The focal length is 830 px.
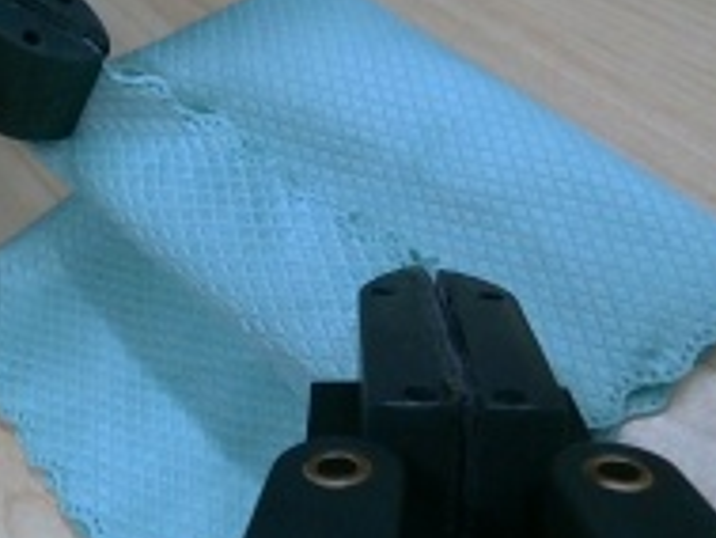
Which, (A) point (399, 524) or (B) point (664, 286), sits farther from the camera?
(B) point (664, 286)

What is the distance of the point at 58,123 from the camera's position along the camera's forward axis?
149mm

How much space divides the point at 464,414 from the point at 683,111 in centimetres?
13.0

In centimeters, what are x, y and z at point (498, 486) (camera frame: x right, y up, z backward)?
(1.3, -2.1, -7.7)

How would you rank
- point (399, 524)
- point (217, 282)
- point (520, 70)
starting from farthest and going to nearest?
point (520, 70)
point (217, 282)
point (399, 524)

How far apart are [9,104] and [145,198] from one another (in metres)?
0.03

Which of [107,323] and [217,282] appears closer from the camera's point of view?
[217,282]

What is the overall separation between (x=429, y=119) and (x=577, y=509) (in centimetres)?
12.3

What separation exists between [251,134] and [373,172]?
2.9 cm

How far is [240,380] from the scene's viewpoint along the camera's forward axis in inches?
6.32

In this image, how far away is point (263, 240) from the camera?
12.9 cm

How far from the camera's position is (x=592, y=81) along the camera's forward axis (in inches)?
7.57

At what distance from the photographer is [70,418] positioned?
6.44 inches

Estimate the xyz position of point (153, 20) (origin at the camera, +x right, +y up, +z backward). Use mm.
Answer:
(-58, 70, -238)

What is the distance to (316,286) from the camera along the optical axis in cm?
12.0

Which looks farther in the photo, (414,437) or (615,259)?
(615,259)

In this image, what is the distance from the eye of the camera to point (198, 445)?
0.15 m

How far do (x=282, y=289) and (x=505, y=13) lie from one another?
4.87 inches

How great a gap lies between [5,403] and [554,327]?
11.1 cm

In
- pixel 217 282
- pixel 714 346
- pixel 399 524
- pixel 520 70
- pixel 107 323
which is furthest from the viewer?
pixel 520 70

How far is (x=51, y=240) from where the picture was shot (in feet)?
0.61

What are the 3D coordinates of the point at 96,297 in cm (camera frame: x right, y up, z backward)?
(-5.7, -0.6, -17.9)

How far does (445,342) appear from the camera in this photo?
9.0 centimetres
